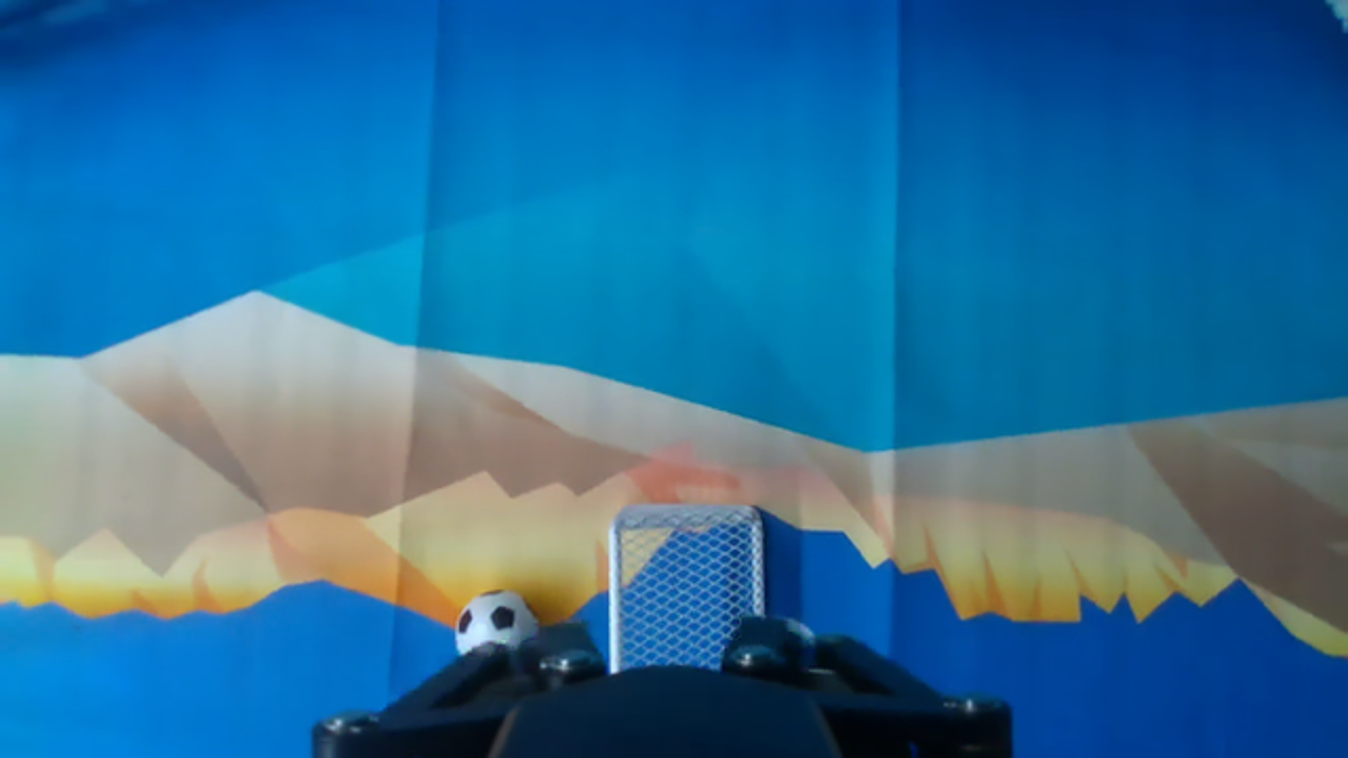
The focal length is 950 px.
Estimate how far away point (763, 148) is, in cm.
43.3
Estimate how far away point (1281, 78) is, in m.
0.432
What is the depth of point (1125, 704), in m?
0.416
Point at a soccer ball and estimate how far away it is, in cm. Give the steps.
Pixel: (498, 620)
Endpoints: (458, 625), (533, 615)
Span in the image = sqrt((533 - 458)^2 + (625 - 615)^2) = 76 px
Actual span: about 3.1 cm
Depth = focal length * actual span / span in the image = 950 * 3.1 / 76 = 38.8 cm
